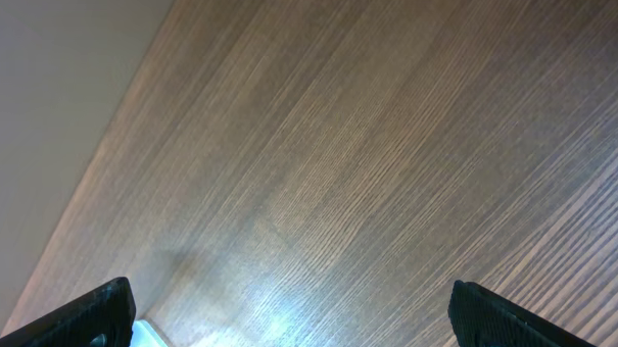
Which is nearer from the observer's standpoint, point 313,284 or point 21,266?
point 313,284

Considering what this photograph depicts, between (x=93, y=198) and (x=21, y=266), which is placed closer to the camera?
(x=93, y=198)

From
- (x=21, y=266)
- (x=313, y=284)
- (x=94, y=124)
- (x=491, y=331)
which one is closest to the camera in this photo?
(x=491, y=331)

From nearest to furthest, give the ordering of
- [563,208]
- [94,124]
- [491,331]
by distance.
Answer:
[491,331]
[563,208]
[94,124]

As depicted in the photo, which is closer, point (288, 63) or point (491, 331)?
point (491, 331)

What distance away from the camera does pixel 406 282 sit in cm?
31.0

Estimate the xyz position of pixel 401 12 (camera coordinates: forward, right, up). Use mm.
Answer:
(332, 93, 161)

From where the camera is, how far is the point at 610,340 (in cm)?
25.4

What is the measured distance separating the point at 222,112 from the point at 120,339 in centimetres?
34.6

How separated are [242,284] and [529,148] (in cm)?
31.5

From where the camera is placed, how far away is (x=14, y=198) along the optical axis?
1.481 feet

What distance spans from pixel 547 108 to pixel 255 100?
0.935 feet

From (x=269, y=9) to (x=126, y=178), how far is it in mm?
300

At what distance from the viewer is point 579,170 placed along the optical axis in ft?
0.879

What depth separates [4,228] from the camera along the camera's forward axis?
464mm

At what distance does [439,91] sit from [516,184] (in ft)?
0.346

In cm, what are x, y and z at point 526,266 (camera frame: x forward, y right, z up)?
(27.6, 18.0, -7.7)

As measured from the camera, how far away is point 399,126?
32.4 cm

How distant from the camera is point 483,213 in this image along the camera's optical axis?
0.954 feet

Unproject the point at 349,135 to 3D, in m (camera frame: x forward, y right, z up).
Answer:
(0.342, 0.042, 0.039)

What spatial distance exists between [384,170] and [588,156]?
0.161m

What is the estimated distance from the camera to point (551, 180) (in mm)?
275

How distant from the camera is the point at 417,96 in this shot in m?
0.320
